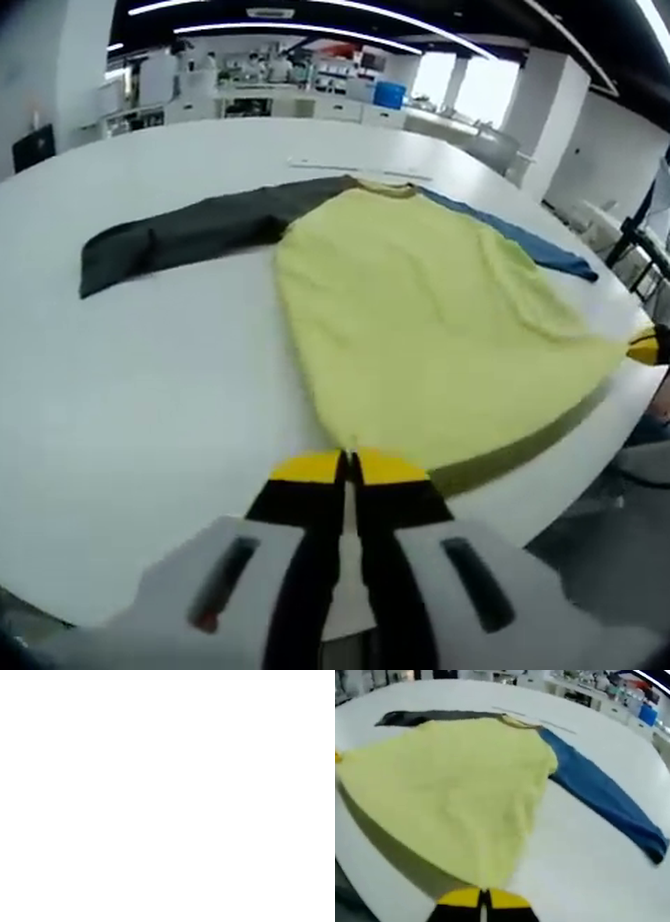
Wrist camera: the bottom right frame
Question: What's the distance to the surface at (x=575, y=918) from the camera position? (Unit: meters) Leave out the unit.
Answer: 0.131

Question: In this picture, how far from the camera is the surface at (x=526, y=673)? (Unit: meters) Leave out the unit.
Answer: 1.990

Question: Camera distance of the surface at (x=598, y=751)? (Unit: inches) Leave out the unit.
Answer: 16.0

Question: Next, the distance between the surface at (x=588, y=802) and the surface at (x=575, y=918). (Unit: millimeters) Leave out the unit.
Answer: 176

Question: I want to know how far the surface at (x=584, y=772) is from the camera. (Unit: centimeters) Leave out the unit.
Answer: 31.3

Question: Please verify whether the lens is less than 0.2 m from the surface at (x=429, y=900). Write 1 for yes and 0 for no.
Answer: 1

